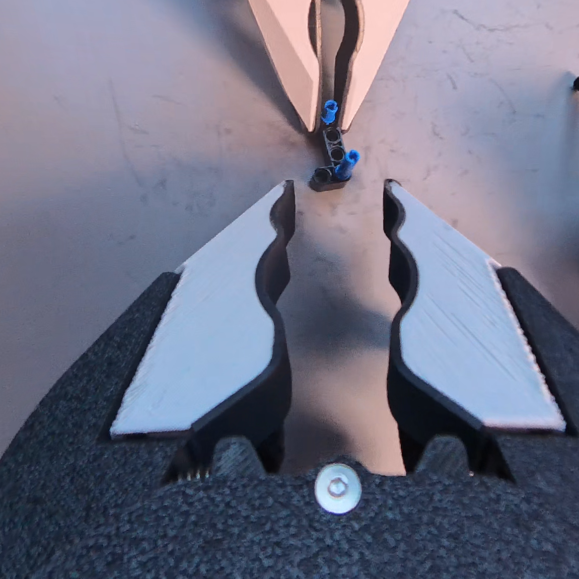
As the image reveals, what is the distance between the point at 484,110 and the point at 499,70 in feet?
0.078

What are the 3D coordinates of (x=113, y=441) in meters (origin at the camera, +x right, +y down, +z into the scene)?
(-0.025, 0.021, 0.070)

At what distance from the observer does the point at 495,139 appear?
16.3 cm

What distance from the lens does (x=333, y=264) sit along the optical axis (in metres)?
0.154

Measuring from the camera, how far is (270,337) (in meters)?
0.081

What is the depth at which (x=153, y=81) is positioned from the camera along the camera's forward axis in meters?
0.155

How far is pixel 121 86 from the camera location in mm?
154

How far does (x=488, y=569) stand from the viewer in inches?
1.88

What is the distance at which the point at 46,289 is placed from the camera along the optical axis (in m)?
0.146

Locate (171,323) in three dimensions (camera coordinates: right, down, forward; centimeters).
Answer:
(-2.2, 0.5, 8.6)

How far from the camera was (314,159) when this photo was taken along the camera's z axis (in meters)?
0.157

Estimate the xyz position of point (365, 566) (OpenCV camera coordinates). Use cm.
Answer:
(0.9, 3.0, 5.0)

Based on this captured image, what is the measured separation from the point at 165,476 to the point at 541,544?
1.92 inches

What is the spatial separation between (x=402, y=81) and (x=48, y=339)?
0.165 metres

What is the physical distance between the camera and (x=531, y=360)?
0.232ft
